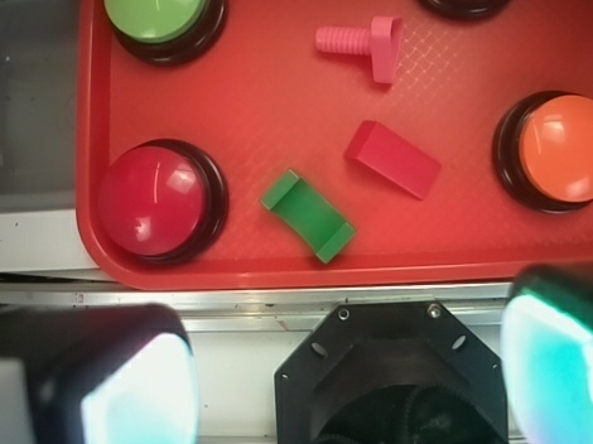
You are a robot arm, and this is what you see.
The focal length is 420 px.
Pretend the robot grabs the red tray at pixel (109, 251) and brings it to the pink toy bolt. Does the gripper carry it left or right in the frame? right
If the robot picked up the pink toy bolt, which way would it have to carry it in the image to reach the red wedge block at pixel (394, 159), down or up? down
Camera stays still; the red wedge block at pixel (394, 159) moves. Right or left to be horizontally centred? left
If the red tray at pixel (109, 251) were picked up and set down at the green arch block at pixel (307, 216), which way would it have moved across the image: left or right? right
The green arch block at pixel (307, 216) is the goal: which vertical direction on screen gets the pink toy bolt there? down
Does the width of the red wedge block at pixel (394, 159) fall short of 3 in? yes
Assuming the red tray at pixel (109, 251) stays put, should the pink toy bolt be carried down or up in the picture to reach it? down
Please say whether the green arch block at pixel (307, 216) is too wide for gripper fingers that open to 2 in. no
